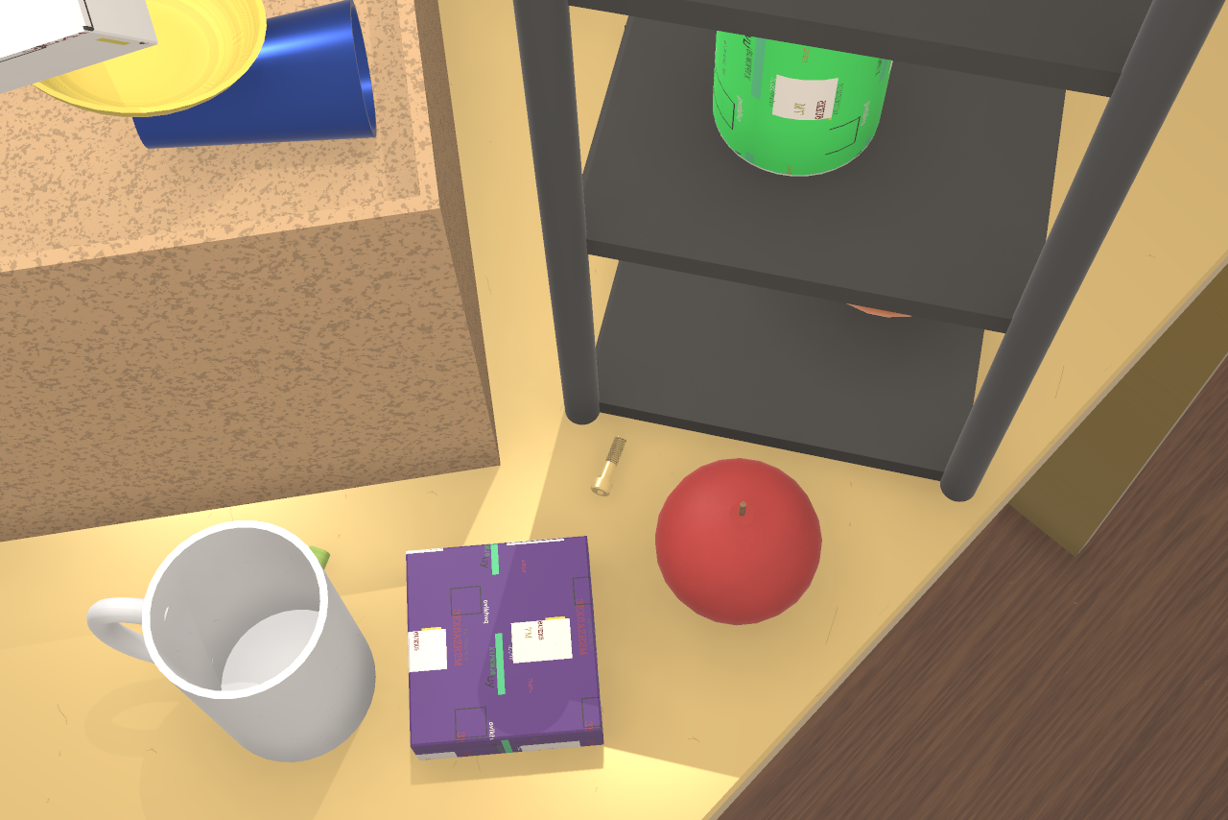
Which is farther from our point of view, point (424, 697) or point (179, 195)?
point (179, 195)

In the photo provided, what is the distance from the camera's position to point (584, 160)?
779 mm

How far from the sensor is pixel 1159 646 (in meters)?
1.569

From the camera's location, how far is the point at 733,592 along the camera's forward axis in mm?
623

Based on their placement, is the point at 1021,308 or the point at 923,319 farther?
the point at 923,319

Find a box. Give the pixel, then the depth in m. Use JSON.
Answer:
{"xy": [502, 649], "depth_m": 0.640}

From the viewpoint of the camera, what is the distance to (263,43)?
0.731m

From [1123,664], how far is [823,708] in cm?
31.6

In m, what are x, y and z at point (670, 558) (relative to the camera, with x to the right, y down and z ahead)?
(0.024, 0.062, 0.634)

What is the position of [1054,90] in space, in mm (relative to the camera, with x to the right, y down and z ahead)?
(176, -127, 601)

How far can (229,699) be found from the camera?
55.3 centimetres

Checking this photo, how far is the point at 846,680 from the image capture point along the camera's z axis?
5.126 ft

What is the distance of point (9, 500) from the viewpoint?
2.161ft

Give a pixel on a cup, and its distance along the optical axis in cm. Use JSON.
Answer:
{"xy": [285, 89], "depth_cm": 73.1}

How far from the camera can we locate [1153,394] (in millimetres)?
1297

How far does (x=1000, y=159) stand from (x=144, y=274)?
0.324 m

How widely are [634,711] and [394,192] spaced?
29.4cm

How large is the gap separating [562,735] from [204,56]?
368mm

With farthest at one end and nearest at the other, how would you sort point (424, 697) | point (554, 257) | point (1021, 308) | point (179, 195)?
point (179, 195) → point (424, 697) → point (554, 257) → point (1021, 308)
